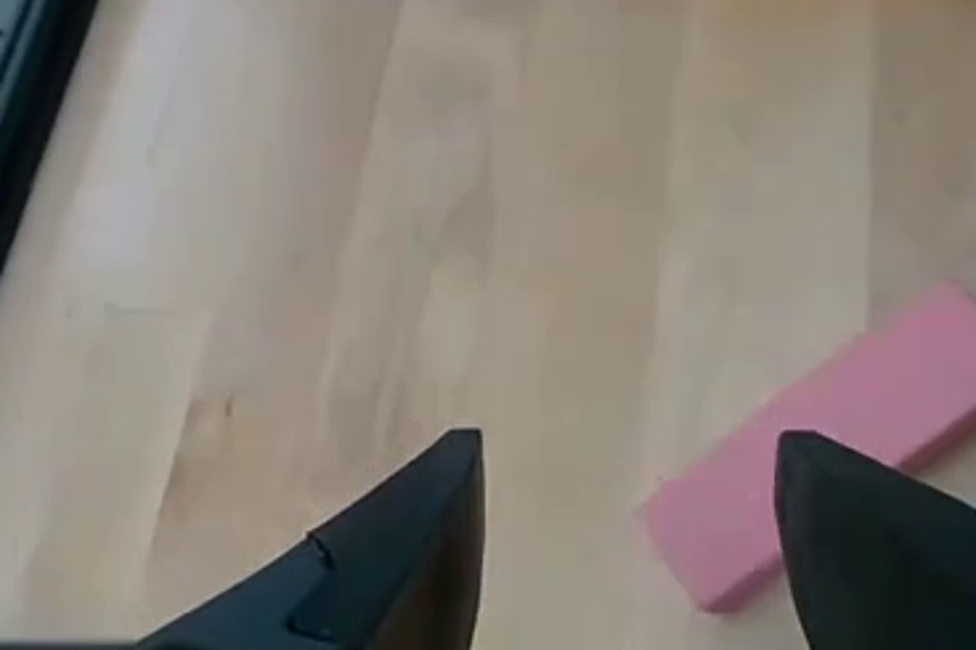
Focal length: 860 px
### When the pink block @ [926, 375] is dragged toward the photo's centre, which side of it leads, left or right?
Left.

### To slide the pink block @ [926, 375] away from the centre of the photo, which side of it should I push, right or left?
Left.

